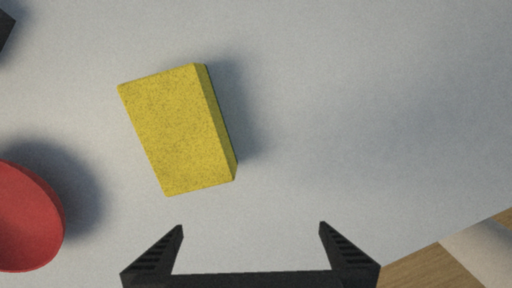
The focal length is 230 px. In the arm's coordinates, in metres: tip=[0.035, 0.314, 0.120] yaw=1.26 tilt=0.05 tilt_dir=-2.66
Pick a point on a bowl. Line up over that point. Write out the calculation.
Bowl: pixel (28, 220)
Going straight down, the gripper lands at: (253, 178)
Gap right in the image ≈ -0.259 m
Gap up in the image ≈ -0.051 m
Image right, in the arm's axes = (cos(yaw), sin(yaw)) = (cos(1.26), sin(1.26)) = (0.306, 0.952)
Image up, in the arm's axes = (-sin(yaw), cos(yaw)) = (-0.952, 0.306)
Move = gap right × image right + gap up × image up = -0.259 × (0.306, 0.952) + (-0.051) × (-0.952, 0.306) = (-0.031, -0.262) m
Goal = tip + move = (0.035, 0.314) + (-0.031, -0.262) = (0.004, 0.052) m
Length of the move = √((-0.031)² + (-0.262)²) = 0.264 m
Lined up to begin with (within 0.02 m)? 0.264 ≥ 0.02, so no
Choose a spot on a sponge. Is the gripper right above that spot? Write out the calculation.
Sponge: pixel (181, 128)
Going straight down, the gripper lands at: (253, 178)
Gap right in the image ≈ -0.059 m
Gap up in the image ≈ 0.066 m
Image right, in the arm's axes = (cos(yaw), sin(yaw)) = (cos(1.26), sin(1.26)) = (0.306, 0.952)
Image up, in the arm's axes = (-sin(yaw), cos(yaw)) = (-0.952, 0.306)
Move = gap right × image right + gap up × image up = -0.059 × (0.306, 0.952) + 0.066 × (-0.952, 0.306) = (-0.081, -0.036) m
Goal = tip + move = (0.035, 0.314) + (-0.081, -0.036) = (-0.046, 0.278) m
Length of the move = √((-0.081)² + (-0.036)²) = 0.089 m
Lined up (within 0.02 m)? 0.089 ≥ 0.02, so no
